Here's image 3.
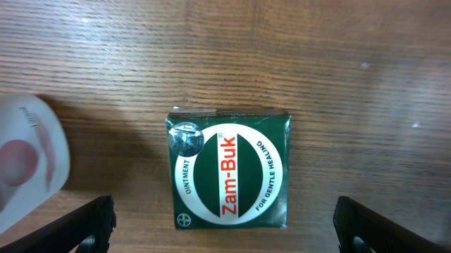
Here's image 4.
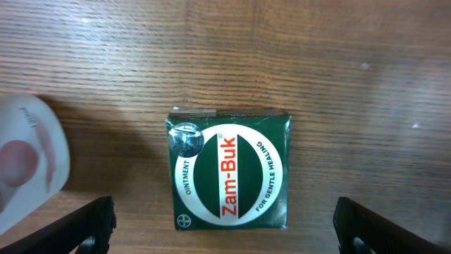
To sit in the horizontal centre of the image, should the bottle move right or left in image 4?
right
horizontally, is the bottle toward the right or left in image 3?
left
